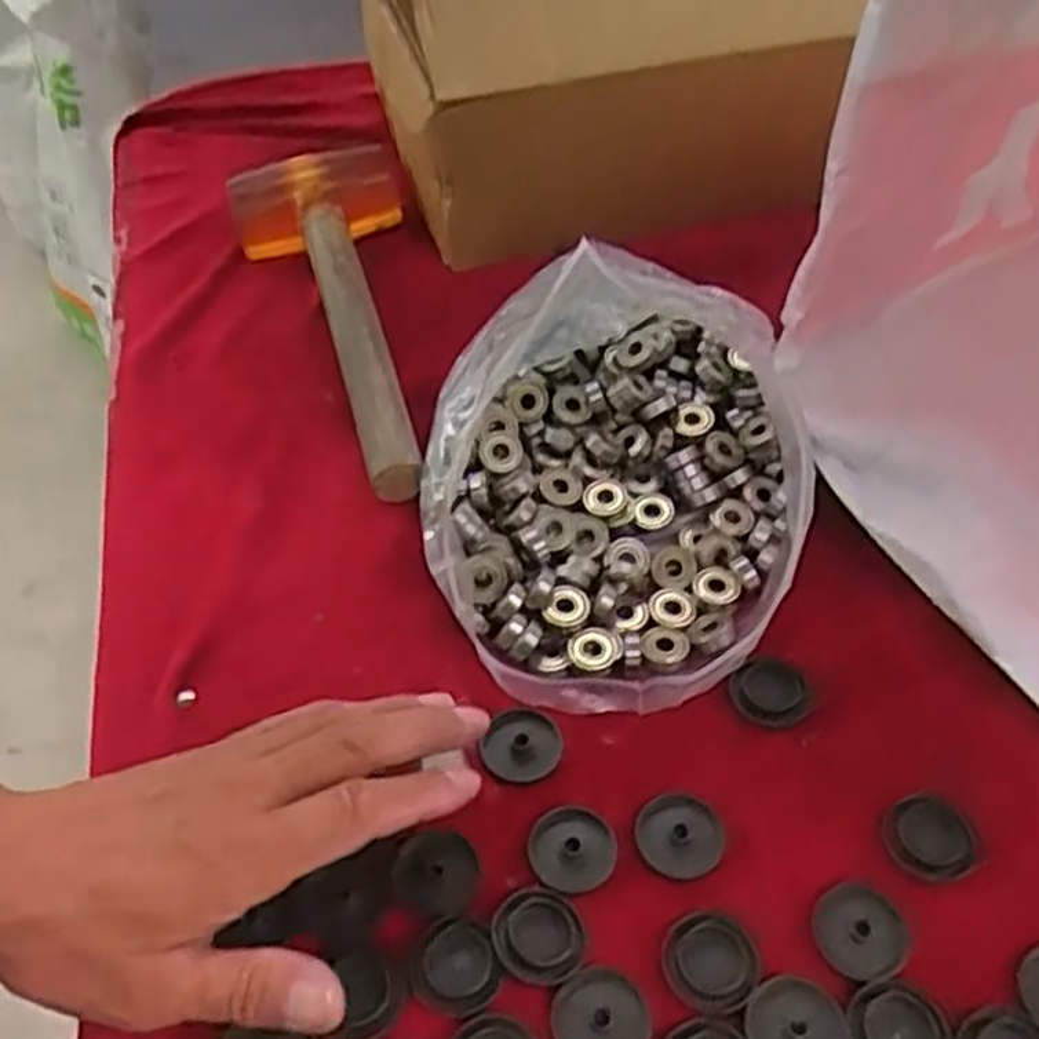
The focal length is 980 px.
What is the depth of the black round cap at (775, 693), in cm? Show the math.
Opposite edges: (728, 692), (812, 692)
Physical size across the view ~ 3.6 cm
Apparent size = 812 - 728 = 84 px
Distance = focal length * physical size / apparent size = 980 * 3.6 / 84 = 42.0 cm
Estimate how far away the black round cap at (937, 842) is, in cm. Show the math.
Opposite edges: (884, 837), (977, 837)
Physical size across the view ~ 3.5 cm
Apparent size = 977 - 884 = 93 px
Distance = focal length * physical size / apparent size = 980 * 3.5 / 93 = 36.9 cm
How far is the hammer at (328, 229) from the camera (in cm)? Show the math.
Opposite edges: (311, 152), (388, 503)
Physical size across the view ~ 20.6 cm
Apparent size = sqrt((388 - 311)**2 + (503 - 152)**2) = 359 px
Distance = focal length * physical size / apparent size = 980 * 20.6 / 359 = 56.2 cm
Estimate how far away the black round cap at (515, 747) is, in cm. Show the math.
Opposite edges: (478, 747), (563, 747)
Physical size across the view ~ 3.5 cm
Apparent size = 563 - 478 = 85 px
Distance = focal length * physical size / apparent size = 980 * 3.5 / 85 = 40.4 cm
